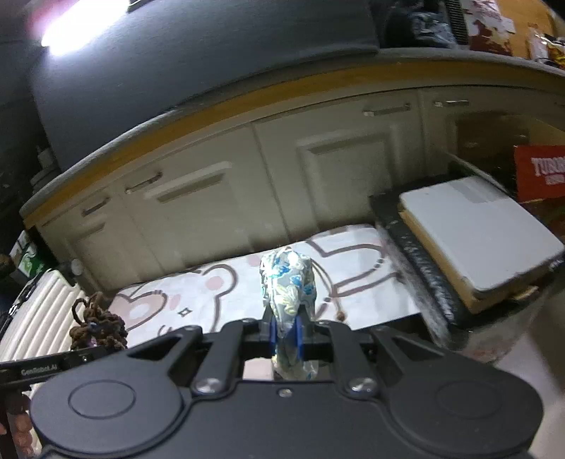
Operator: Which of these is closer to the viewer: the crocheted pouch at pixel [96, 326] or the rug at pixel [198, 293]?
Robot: The crocheted pouch
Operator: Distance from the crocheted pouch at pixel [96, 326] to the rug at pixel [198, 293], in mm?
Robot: Around 346 mm
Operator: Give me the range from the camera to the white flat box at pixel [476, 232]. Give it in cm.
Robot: Around 29.8 cm
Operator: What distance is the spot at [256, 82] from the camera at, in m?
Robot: Around 0.386 m
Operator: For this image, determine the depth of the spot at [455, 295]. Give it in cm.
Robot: Around 28.7 cm
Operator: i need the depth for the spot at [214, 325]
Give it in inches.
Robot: Around 18.0 in
